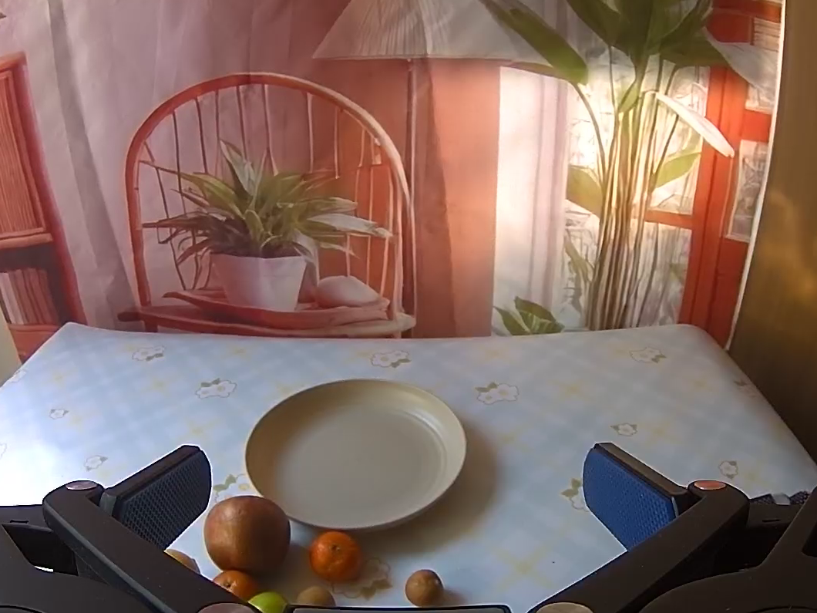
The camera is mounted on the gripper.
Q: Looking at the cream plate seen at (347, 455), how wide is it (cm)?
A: approx. 19.5 cm
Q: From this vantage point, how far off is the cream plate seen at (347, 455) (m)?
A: approx. 0.519 m
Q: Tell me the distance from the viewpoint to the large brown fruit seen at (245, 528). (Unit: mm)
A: approx. 379 mm
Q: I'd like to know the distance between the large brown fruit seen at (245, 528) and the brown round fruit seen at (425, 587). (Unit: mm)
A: approx. 133 mm
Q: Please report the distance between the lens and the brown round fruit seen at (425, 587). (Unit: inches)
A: approx. 14.5 in
